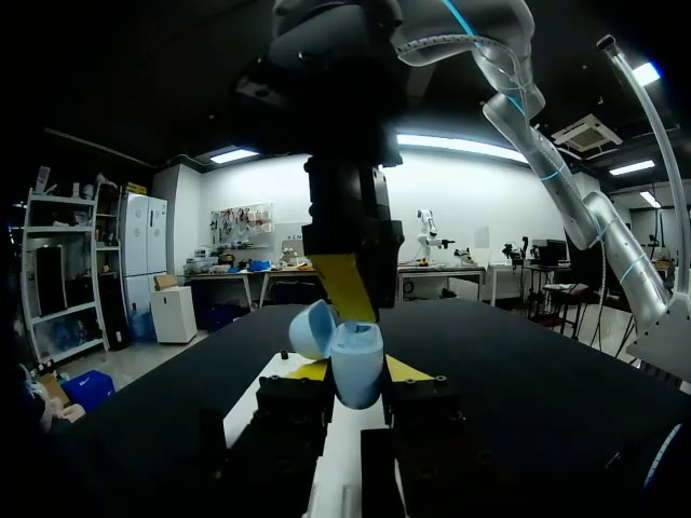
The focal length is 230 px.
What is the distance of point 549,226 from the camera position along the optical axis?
3.054m

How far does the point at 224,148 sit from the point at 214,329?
2617 millimetres

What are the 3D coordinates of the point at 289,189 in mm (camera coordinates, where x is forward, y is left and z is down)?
(3071, 1045, -1208)

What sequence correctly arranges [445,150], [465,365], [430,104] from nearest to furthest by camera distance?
1. [465,365]
2. [430,104]
3. [445,150]

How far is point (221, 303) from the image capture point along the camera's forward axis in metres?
2.821

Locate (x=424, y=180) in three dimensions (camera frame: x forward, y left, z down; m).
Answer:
(3.055, -0.928, -1.332)

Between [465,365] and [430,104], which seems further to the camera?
[430,104]

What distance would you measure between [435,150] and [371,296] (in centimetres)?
367.9

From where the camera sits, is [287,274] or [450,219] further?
[450,219]

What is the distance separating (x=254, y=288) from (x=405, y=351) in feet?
9.901

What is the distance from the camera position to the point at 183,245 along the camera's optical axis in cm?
273.4

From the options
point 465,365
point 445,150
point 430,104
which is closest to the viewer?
point 465,365

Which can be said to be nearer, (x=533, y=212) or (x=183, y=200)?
(x=183, y=200)

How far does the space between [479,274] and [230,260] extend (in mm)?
3324

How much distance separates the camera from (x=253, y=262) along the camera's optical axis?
8.986ft

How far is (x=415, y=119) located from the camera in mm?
2589

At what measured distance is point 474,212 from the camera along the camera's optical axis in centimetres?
306.1

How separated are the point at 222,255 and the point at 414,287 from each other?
2.843 metres

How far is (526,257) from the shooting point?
290.5 centimetres

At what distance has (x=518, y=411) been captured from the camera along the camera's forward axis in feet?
0.508

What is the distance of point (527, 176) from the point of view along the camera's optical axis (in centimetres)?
304.6

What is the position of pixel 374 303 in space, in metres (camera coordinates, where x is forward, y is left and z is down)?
(0.101, -0.006, 0.014)

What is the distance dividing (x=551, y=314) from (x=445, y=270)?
1.793 metres
